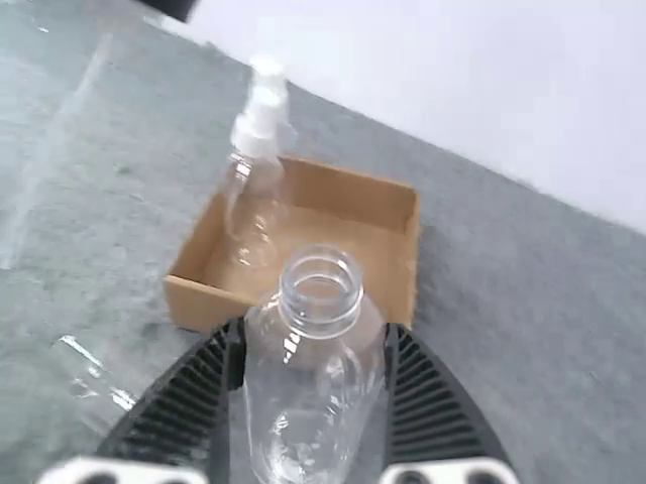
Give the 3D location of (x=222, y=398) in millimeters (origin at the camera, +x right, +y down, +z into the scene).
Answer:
(-24, 34, 99)

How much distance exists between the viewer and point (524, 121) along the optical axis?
19.95 inches

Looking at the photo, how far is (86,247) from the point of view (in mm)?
353

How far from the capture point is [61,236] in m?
0.36

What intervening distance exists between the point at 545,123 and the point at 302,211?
0.29 metres

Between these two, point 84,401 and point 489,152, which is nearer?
point 84,401

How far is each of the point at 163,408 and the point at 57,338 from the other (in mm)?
268

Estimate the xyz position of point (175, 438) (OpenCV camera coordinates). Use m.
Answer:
(-0.029, 0.036, 0.085)

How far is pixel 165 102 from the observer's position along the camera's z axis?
48.4 centimetres

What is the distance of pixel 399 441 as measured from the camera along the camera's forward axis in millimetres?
89

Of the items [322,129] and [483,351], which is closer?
[483,351]

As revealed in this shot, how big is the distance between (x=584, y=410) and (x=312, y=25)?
19.23 inches

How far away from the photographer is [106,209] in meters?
0.38

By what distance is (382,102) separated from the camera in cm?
57.1

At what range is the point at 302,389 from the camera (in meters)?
0.13

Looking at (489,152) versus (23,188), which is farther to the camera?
(489,152)

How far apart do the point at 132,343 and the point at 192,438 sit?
0.25 m
